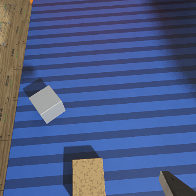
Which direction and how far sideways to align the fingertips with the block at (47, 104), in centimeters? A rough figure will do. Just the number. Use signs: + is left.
8

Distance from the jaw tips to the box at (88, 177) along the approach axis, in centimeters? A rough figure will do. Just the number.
14

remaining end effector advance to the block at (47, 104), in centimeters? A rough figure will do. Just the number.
23

